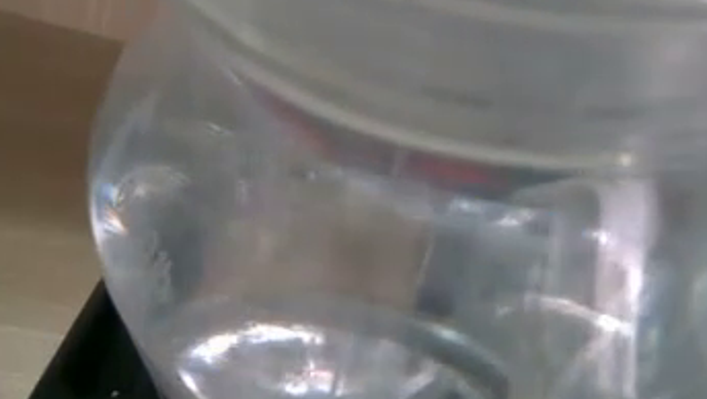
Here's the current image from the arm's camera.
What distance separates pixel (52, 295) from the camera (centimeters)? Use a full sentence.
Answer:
In this image, the depth of pixel (52, 295) is roughly 41.1 cm.
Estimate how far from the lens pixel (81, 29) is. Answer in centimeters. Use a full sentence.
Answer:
The distance from the camera to pixel (81, 29) is 57.0 cm.
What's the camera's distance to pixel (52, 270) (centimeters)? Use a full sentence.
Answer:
Pixel (52, 270) is at a depth of 42.1 cm.
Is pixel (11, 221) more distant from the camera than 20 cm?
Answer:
Yes
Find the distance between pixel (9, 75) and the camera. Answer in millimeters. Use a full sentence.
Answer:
Relative to the camera, pixel (9, 75) sits at a depth of 501 mm.
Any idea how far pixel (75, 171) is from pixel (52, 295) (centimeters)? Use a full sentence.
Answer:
The 3D distance between pixel (75, 171) and pixel (52, 295) comes to 10.5 cm.
